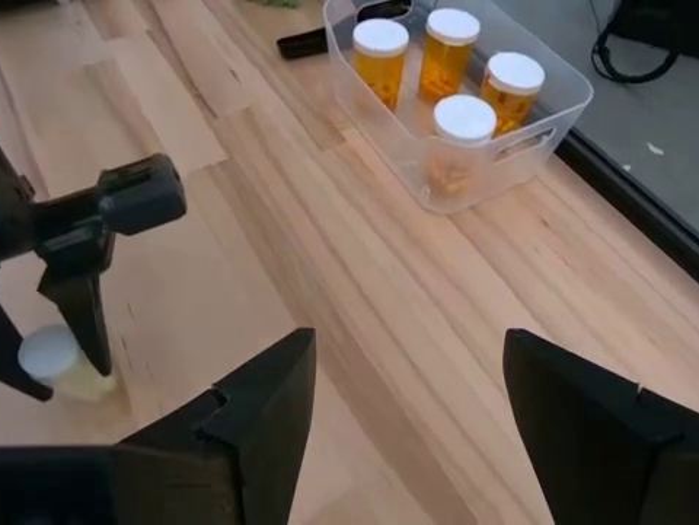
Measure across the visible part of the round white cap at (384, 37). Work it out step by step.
Physical span ≈ 4.4 cm
Endpoints: (354, 37), (408, 37)
Apparent span = 408 − 354 = 54 px
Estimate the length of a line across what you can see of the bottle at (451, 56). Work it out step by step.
Physical span ≈ 3.8 cm
Endpoints: (424, 53), (468, 58)
Apparent span = √((468 − 424)² + (58 − 53)²) = 44 px
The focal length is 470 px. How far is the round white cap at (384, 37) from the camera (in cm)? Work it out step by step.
Depth = focal length × physical span ÷ apparent span = 470 × 4.4 ÷ 54 = 38.3 cm
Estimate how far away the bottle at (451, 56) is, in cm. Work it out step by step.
Depth = focal length × physical span ÷ apparent span = 470 × 3.8 ÷ 44 = 40.6 cm
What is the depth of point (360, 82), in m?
0.370
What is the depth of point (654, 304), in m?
0.346
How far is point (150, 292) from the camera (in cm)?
32.2
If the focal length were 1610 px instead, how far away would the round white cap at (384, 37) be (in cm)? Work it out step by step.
Depth = focal length × physical span ÷ apparent span = 1610 × 4.4 ÷ 54 = 131.2 cm
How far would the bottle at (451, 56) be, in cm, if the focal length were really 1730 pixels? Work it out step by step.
Depth = focal length × physical span ÷ apparent span = 1730 × 3.8 ÷ 44 = 149.4 cm
